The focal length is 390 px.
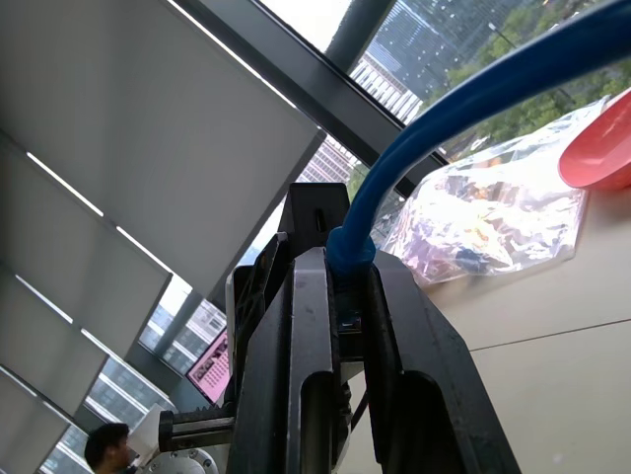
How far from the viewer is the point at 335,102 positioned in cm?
108.1

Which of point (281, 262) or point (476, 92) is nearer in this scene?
point (476, 92)

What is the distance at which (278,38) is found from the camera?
1060mm

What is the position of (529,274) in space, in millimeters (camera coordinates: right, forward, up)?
(235, 412, -40)

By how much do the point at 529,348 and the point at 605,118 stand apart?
283 millimetres

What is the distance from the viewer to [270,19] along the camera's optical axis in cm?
105.9

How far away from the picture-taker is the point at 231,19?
1.046 meters

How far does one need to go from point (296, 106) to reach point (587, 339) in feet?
3.194

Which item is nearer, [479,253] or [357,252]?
[357,252]

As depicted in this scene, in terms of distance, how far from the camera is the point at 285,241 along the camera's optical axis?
144mm

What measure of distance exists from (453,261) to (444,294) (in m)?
0.061

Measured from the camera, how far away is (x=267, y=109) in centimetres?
112.5

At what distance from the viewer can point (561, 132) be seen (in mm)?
500

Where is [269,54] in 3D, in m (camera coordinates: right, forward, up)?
(-0.111, 1.057, 0.497)

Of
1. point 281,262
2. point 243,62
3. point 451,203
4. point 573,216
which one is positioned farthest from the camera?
point 243,62

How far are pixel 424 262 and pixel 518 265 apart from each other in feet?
0.476

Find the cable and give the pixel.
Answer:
(472, 108)

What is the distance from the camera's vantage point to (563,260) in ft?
1.249
